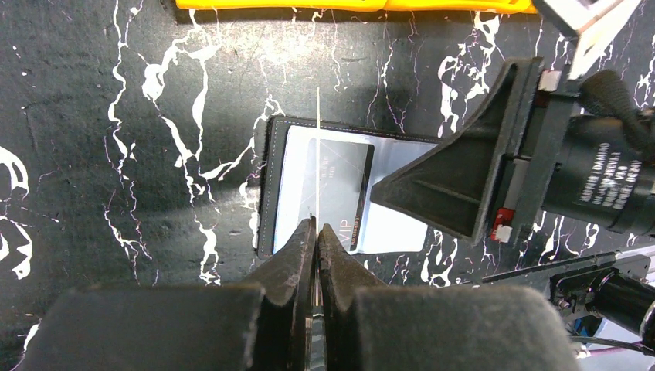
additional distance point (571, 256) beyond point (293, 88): 0.179 meters
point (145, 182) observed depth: 0.208 meters
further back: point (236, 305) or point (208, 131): point (208, 131)
